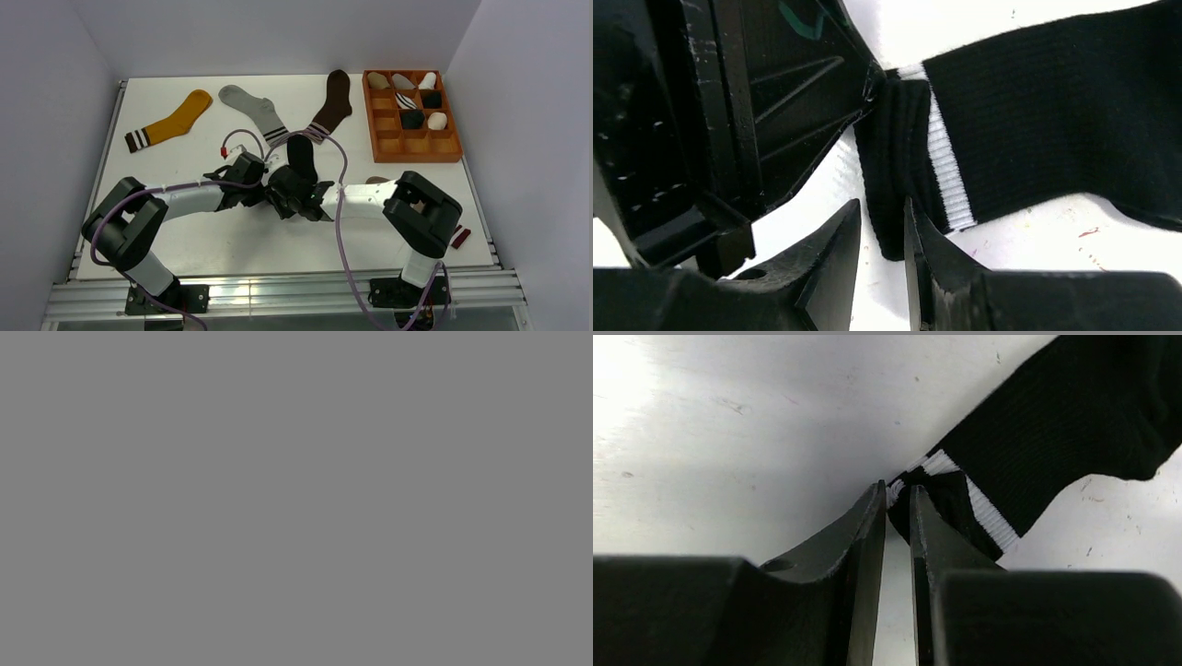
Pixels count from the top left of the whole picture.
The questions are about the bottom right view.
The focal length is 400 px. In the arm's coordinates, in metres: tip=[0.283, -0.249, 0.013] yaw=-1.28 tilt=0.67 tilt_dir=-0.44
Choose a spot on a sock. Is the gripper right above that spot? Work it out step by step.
Sock: at (1076, 424)
Going straight down, the gripper lands at: (891, 487)
Gap right in the picture ~ 0.084 m
Gap up in the picture ~ 0.017 m
Picture right, in the arm's axes = (cos(yaw), sin(yaw)) = (cos(-1.28), sin(-1.28)) = (0.287, -0.958)
Picture up, in the arm's axes = (-sin(yaw), cos(yaw)) = (0.958, 0.287)
Move = gap right * picture right + gap up * picture up = 0.084 * (0.287, -0.958) + 0.017 * (0.958, 0.287) = (0.040, -0.076) m
Goal = tip + move = (0.283, -0.249) + (0.040, -0.076) = (0.323, -0.325) m
Length of the move = sqrt(0.040**2 + (-0.076)**2) = 0.086 m
Lined up (within 0.02 m)? 0.086 >= 0.02, so no
